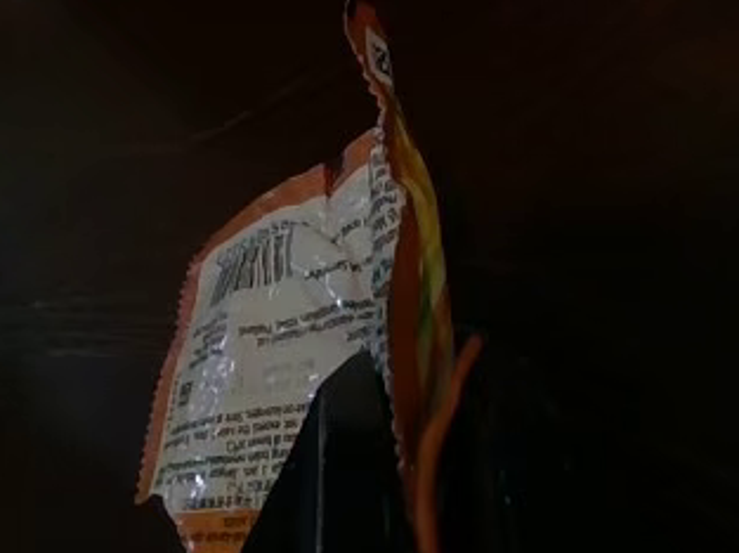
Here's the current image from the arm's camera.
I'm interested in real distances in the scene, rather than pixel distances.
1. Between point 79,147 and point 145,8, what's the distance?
54 mm
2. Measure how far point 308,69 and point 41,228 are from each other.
87 mm
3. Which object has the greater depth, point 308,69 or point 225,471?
point 308,69
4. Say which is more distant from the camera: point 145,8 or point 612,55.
point 145,8
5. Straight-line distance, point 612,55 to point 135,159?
126 mm
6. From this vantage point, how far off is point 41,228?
248 mm
